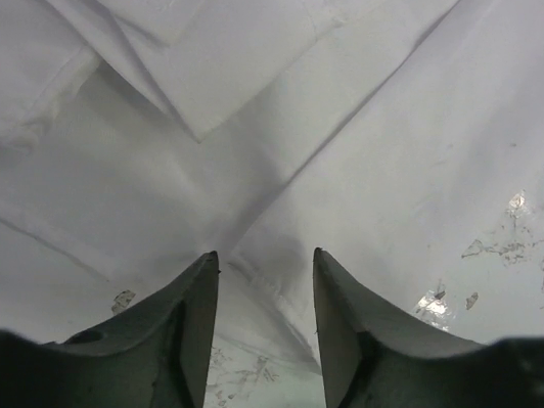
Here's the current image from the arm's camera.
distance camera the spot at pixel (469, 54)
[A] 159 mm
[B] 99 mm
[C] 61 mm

A

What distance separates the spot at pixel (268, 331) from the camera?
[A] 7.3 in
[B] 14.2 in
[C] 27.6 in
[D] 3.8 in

A

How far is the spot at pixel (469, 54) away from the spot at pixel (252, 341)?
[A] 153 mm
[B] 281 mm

A

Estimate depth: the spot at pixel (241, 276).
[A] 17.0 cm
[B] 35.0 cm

A

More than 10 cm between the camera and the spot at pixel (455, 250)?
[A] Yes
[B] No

A

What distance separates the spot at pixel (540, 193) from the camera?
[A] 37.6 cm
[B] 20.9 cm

B

